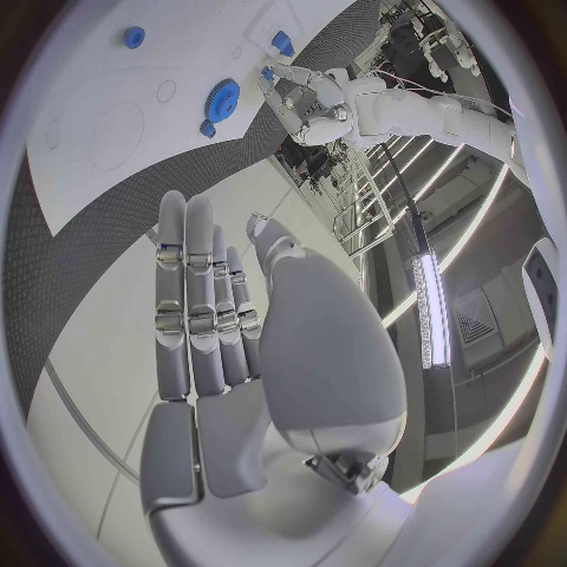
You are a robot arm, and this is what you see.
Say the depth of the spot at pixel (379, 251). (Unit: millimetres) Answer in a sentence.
The spot at pixel (379, 251) appears at a camera distance of 2444 millimetres.
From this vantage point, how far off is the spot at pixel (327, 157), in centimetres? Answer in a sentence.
Seen from the camera, the spot at pixel (327, 157) lies at a depth of 145.2 centimetres.
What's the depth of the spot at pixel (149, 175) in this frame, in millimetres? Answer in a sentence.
Looking through the camera, the spot at pixel (149, 175) is about 164 millimetres away.
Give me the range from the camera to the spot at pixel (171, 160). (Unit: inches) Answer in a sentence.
The range from the camera to the spot at pixel (171, 160) is 7.3 inches.
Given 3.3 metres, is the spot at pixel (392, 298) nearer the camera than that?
yes
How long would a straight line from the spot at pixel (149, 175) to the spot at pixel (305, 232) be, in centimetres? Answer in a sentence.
The distance of the spot at pixel (149, 175) from the spot at pixel (305, 232) is about 104.3 centimetres.
